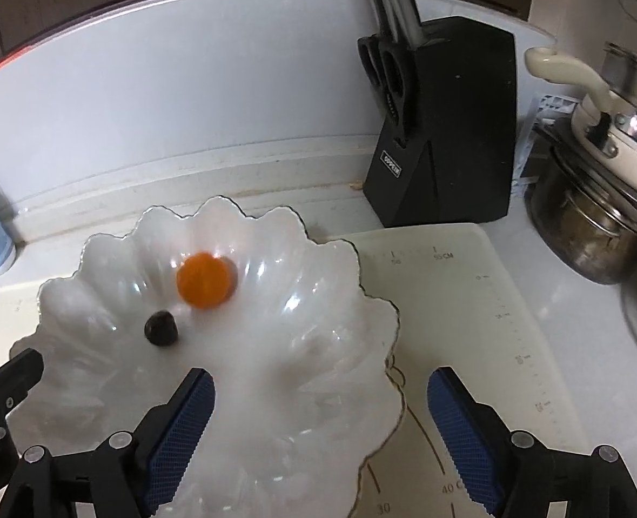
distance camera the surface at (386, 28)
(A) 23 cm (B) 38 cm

(A) 23 cm

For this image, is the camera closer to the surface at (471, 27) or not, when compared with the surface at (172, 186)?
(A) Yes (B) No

(A) Yes

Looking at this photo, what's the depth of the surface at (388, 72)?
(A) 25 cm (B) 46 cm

(A) 25 cm

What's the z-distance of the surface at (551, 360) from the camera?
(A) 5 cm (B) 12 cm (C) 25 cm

(C) 25 cm

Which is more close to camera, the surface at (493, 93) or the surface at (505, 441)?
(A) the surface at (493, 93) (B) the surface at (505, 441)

(B) the surface at (505, 441)

